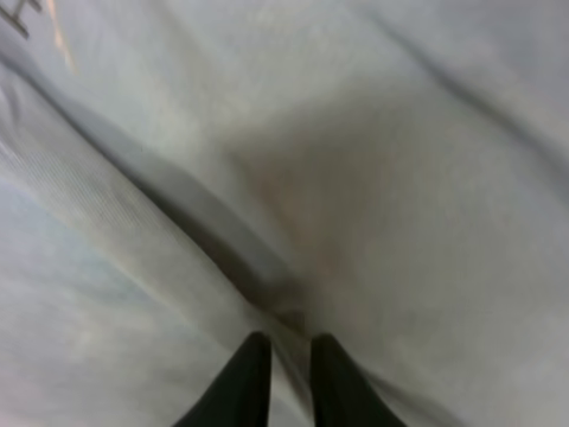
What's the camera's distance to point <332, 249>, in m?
It's roughly 0.121m from the lens.
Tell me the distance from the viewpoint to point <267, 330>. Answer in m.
It's about 0.120m away.
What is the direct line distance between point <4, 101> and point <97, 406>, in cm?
Just about 9.9cm.
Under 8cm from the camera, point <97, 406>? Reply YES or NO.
NO.
